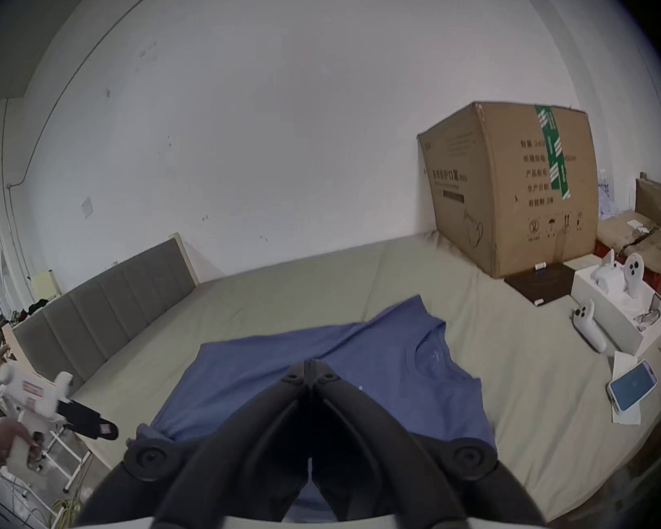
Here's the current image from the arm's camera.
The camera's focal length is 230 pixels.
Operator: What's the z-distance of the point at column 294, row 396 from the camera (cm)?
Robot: 7.8
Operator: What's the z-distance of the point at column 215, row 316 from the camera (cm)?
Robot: 81.6
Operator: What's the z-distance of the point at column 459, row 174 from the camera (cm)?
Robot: 68.4
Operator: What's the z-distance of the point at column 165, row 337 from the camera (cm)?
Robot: 73.6
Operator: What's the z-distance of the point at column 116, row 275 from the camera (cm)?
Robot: 78.4
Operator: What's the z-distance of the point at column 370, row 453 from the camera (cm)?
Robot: 5.0
